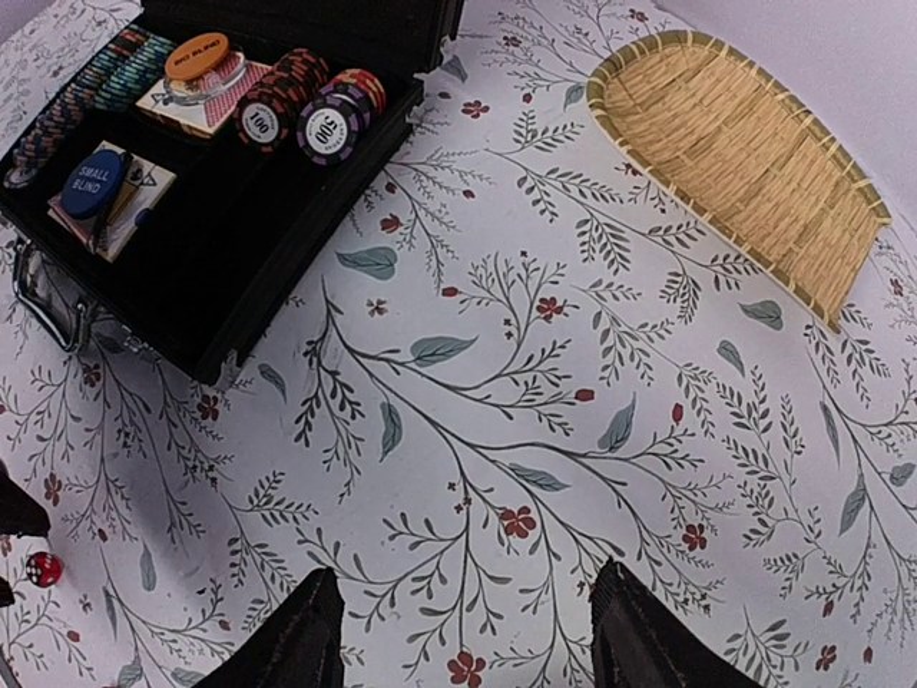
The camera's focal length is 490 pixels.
The jaws are nearer to one of the round blue disc at (96,178) and the orange disc at (205,50), namely the round blue disc.
The black rectangular briefcase has a depth from the camera of 233 mm.
The left-right offset of the black rectangular briefcase with respect to the end effector is 137 mm to the left.
